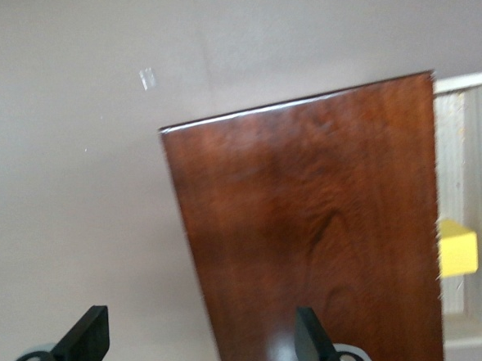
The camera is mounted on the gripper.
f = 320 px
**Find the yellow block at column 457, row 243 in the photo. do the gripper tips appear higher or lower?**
lower

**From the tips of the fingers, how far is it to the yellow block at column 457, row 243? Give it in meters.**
0.34 m

